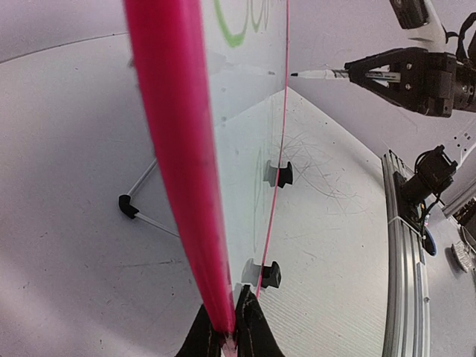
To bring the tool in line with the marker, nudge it right.
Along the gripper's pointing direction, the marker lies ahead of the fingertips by 17.2cm.
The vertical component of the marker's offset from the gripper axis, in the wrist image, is 8.5cm up.
